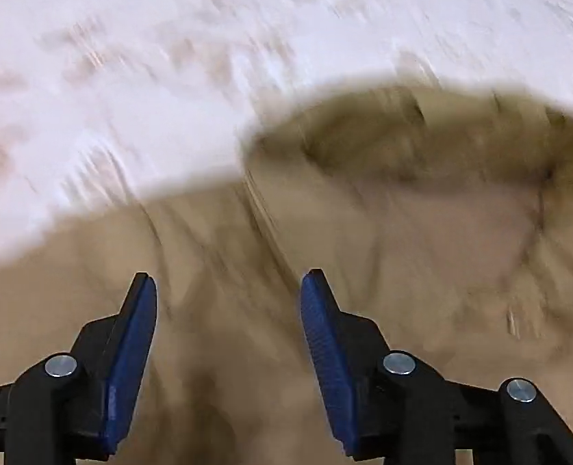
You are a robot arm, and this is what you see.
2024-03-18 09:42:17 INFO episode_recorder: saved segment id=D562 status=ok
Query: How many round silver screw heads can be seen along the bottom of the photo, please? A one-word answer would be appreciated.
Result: Three
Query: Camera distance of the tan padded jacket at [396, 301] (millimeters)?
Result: Approx. 188 mm.
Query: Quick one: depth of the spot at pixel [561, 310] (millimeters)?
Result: Approx. 195 mm.
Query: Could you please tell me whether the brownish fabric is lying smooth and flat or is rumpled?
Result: The brownish fabric is rumpled, with folds and creases.
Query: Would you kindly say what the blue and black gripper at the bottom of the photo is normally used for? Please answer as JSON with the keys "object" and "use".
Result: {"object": "gripper", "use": "grasping and holding things"}
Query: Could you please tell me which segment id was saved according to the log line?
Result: The saved segment id is D562.
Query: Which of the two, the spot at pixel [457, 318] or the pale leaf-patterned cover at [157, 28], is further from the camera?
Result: The pale leaf-patterned cover at [157, 28].
